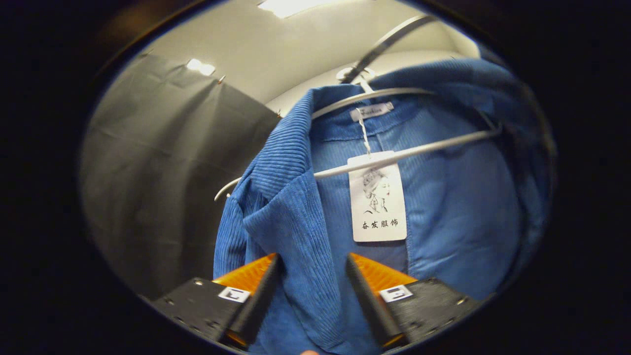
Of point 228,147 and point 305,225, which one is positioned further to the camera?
point 228,147

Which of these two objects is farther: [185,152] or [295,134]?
[185,152]

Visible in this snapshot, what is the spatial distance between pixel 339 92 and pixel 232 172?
690 mm

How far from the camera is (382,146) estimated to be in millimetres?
154

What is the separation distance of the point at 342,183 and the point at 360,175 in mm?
20

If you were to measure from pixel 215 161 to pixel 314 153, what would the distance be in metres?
0.625

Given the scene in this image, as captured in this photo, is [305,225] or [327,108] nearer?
[305,225]

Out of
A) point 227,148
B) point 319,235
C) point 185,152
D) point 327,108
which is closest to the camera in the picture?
point 319,235

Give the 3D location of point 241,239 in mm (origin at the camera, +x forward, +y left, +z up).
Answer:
(157, 85, -79)

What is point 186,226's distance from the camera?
1.405 feet

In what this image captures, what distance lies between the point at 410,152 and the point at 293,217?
11.6 cm

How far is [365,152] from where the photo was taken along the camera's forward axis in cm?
16.0

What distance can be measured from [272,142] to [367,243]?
145 mm

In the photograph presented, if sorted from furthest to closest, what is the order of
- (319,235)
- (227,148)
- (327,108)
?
1. (227,148)
2. (327,108)
3. (319,235)

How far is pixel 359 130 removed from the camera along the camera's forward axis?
0.559 ft

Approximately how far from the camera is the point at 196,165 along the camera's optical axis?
1.699 feet

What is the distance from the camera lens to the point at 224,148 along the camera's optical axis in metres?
0.666

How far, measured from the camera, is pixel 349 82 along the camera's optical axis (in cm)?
19.7

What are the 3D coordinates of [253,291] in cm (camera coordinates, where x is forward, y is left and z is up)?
(6.9, 3.8, -7.9)

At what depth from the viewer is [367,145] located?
0.159 metres

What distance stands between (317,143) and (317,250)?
137 mm

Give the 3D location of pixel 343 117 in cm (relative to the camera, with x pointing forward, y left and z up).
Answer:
(17.9, -3.6, 8.7)

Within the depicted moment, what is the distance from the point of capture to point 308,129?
146 mm
